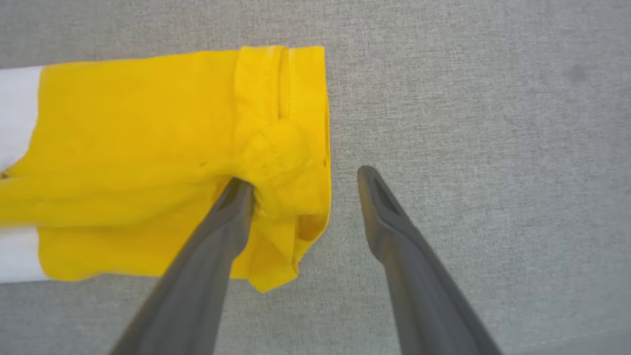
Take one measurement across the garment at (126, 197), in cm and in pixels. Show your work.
True size ≈ 9.9 cm
Endpoints: (126, 60), (126, 273)
Apparent size = 273 − 60 = 213 px
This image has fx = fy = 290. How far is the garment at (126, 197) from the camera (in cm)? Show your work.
Distance = focal length × true size / apparent size = 290 × 9.9 / 213 = 13.5 cm
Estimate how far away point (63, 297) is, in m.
0.149
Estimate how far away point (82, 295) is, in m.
0.149
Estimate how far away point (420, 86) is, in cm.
14.5
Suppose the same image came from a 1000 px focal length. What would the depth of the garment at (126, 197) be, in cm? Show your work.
Distance = focal length × true size / apparent size = 1000 × 9.9 / 213 = 46.5 cm
